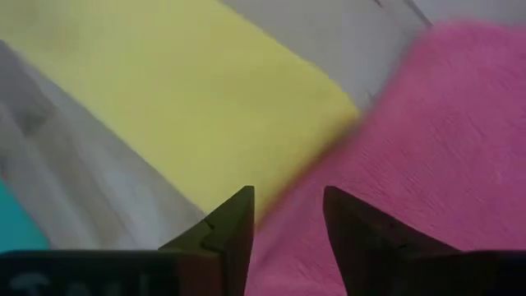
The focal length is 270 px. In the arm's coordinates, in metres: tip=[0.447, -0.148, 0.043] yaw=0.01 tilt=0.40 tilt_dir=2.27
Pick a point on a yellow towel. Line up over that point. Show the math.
Yellow towel: pixel (228, 112)
Going straight down, the gripper lands at: (302, 177)
Error right in the image: about -0.046 m
Error up in the image: about 0.038 m
Image right, in the arm's axes = (cos(yaw), sin(yaw)) = (cos(0.01), sin(0.01)) = (1.000, 0.010)
Image up, in the arm's axes = (-sin(yaw), cos(yaw)) = (-0.010, 1.000)
Move = error right * image right + error up * image up = -0.046 * (1.000, 0.010) + 0.038 * (-0.010, 1.000) = (-0.046, 0.038) m
Target = tip + move = (0.447, -0.148) + (-0.046, 0.038) = (0.401, -0.110) m
Distance to move = sqrt((-0.046)^2 + 0.038^2) = 0.060 m
Lined up before moving (within 0.02 m)? 0.060 >= 0.02, so no
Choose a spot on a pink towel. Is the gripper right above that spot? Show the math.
Pink towel: pixel (430, 163)
Going straight down, the gripper lands at: (302, 177)
Error right in the image: about 0.063 m
Error up in the image: about 0.011 m
Image right, in the arm's axes = (cos(yaw), sin(yaw)) = (cos(0.01), sin(0.01)) = (1.000, 0.010)
Image up, in the arm's axes = (-sin(yaw), cos(yaw)) = (-0.010, 1.000)
Move = error right * image right + error up * image up = 0.063 * (1.000, 0.010) + 0.011 * (-0.010, 1.000) = (0.063, 0.012) m
Target = tip + move = (0.447, -0.148) + (0.063, 0.012) = (0.510, -0.136) m
Distance to move = sqrt(0.063^2 + 0.012^2) = 0.064 m
Lined up (within 0.02 m)? 0.064 >= 0.02, so no
